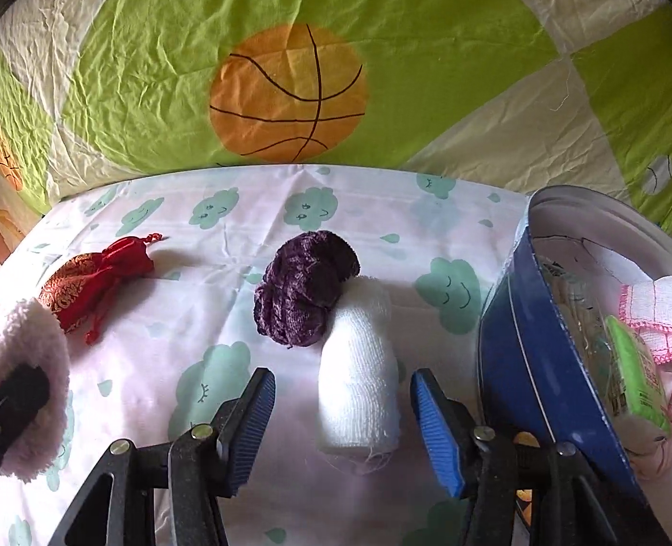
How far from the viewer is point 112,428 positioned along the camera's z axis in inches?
4.17

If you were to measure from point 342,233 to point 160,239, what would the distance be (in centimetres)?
15.6

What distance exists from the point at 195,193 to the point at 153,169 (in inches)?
3.61

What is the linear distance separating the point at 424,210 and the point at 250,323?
6.64 inches

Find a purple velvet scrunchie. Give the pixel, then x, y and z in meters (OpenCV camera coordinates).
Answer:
[307,287], at (-0.011, 0.006, 0.118)

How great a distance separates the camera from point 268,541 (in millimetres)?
78

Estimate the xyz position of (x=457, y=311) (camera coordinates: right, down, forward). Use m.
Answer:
(0.072, 0.022, 0.163)

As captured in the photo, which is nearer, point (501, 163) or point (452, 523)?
point (452, 523)

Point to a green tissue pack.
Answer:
[636,376]

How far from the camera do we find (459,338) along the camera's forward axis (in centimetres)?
15.0

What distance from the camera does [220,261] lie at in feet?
0.65

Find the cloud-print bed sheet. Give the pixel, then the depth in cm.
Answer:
[223, 217], 23.9 cm

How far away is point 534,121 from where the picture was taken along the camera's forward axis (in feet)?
0.72

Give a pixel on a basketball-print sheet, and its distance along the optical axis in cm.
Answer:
(290, 92), 22.3 cm

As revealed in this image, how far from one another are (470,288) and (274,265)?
4.85 inches

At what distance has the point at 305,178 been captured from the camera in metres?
0.28

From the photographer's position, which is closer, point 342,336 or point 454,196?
point 342,336

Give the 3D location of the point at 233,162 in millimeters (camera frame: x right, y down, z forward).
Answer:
(-111, -122, 292)

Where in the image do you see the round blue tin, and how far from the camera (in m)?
(530, 366), 0.086 m

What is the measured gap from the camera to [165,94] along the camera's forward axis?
0.21 meters

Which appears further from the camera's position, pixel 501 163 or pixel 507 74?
pixel 501 163

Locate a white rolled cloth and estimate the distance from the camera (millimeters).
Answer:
(357,371), 106 millimeters

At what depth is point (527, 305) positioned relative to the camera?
9.4 centimetres
